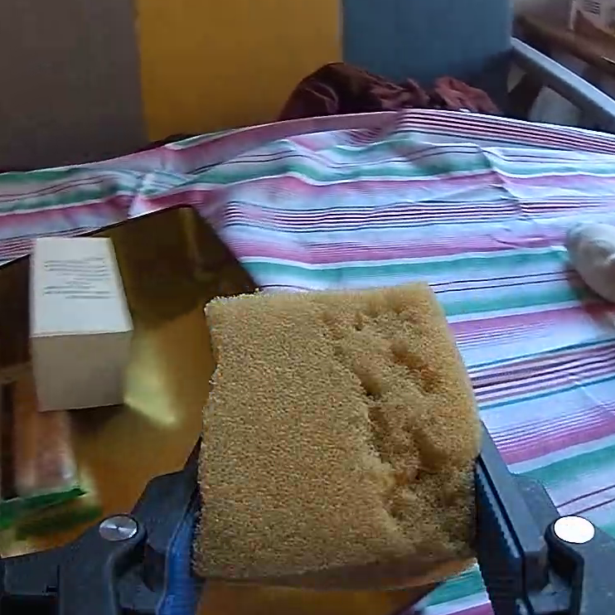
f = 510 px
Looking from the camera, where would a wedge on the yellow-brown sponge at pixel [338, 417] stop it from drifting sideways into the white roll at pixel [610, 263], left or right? Right.
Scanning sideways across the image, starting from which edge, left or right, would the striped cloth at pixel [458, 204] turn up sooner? Right.
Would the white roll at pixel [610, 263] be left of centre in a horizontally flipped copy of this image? Yes.
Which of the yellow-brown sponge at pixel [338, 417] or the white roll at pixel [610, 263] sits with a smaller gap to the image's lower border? The yellow-brown sponge.
